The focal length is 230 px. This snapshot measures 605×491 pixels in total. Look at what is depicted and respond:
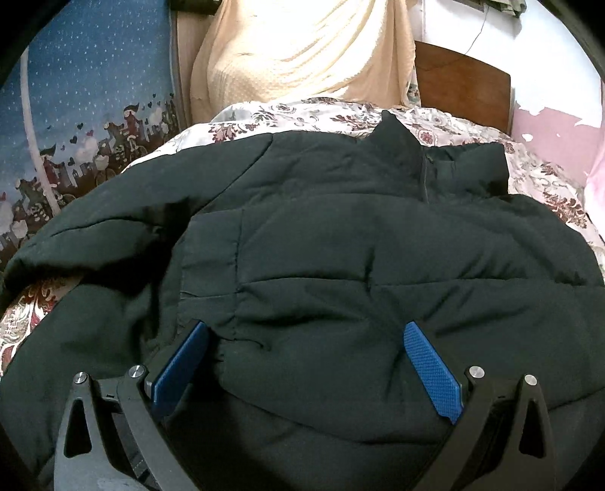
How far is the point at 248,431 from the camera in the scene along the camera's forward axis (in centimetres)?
7.6

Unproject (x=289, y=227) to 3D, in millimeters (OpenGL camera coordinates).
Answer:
(-8, 17, -140)

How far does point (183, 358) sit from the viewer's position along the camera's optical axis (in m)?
0.08

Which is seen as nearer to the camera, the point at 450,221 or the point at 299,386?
the point at 299,386

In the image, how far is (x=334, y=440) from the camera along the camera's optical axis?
76 mm

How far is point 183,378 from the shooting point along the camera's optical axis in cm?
7.5

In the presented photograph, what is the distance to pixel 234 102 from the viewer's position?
0.85m

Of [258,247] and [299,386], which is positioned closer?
[299,386]

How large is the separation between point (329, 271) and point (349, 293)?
0.055 feet

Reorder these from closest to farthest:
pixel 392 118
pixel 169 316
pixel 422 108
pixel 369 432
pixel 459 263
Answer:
pixel 369 432 < pixel 169 316 < pixel 459 263 < pixel 392 118 < pixel 422 108

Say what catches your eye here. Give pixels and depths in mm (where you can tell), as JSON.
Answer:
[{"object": "floral bedspread", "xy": [340, 113], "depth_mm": 523}, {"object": "blue patterned curtain", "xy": [86, 94]}, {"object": "wooden headboard", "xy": [461, 82]}, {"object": "cream cloth", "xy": [303, 49]}, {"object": "large black quilted jacket", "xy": [340, 241], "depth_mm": 135}]

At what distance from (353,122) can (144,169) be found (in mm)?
447

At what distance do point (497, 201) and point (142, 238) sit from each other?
1.112 feet

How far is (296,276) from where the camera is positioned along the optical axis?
124 millimetres

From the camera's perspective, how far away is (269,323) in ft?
0.36

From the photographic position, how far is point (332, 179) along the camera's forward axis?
0.19m

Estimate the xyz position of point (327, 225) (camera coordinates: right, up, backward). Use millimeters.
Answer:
(14, 19, -141)

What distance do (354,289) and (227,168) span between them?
149mm
